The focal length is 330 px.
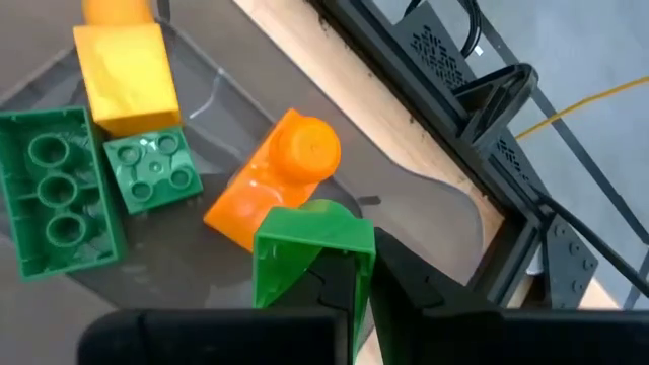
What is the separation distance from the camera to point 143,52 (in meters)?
0.13

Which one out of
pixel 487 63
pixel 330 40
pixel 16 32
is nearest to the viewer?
pixel 16 32

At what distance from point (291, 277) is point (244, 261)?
0.313 ft

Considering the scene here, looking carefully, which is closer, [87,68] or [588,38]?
[87,68]

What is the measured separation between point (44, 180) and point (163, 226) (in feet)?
0.17

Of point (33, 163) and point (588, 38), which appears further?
point (588, 38)

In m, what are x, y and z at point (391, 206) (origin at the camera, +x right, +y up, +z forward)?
(0.043, -0.014, 0.212)

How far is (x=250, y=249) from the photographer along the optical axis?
15.3 cm

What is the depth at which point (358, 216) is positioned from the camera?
0.20 m

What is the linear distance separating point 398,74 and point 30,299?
0.706ft

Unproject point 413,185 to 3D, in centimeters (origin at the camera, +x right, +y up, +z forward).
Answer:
(5.8, -0.1, 21.8)

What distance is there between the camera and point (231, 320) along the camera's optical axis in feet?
0.11

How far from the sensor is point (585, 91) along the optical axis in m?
1.67

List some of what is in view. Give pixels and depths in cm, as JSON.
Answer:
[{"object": "yellow block", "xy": [127, 66], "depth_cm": 12.9}, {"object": "green block", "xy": [309, 248], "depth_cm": 8.7}]

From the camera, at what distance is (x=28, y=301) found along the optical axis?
0.470 feet

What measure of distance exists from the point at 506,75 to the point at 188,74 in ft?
0.68

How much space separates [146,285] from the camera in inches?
6.30

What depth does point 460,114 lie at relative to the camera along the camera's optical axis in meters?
0.21
